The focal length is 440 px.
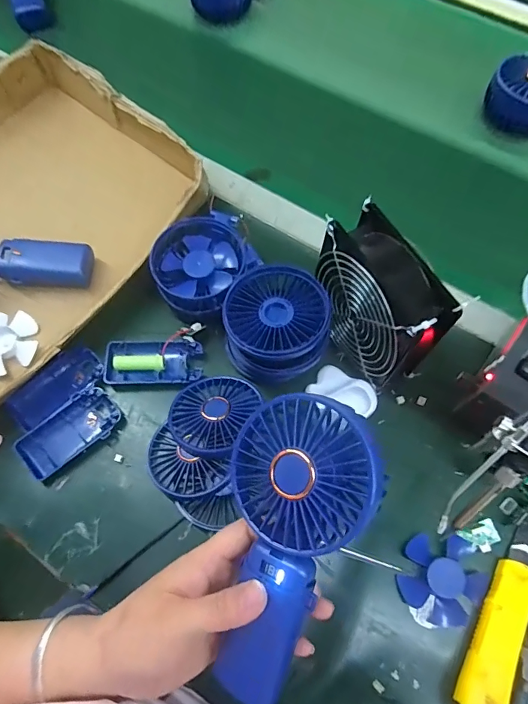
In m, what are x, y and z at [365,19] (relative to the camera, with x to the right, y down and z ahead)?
(0.135, -0.439, 0.664)

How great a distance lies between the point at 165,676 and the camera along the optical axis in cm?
22.4

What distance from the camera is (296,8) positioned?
0.673 metres

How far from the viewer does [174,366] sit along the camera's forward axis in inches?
17.00

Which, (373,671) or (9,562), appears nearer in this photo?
(373,671)

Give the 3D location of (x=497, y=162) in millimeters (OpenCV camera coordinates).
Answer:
(276, -218, 568)

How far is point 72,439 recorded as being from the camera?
0.397 m

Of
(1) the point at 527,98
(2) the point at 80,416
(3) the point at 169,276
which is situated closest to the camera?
(2) the point at 80,416

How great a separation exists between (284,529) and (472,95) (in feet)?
1.975

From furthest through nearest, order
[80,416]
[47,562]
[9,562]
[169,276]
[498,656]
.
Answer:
[9,562]
[169,276]
[80,416]
[47,562]
[498,656]

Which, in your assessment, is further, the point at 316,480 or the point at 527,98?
the point at 527,98

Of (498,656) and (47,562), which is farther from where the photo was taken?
(47,562)

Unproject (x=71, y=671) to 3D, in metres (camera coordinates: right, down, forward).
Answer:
(-0.117, 0.194, 0.235)

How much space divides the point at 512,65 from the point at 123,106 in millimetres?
433

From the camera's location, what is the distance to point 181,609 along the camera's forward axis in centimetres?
22.9

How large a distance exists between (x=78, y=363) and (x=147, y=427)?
3.88 inches

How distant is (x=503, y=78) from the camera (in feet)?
1.803

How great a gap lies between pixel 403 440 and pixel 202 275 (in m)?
0.243

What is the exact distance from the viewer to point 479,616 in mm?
329

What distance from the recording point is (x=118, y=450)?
1.306 feet

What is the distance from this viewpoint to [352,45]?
65.8 cm

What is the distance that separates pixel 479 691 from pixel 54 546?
35.7cm
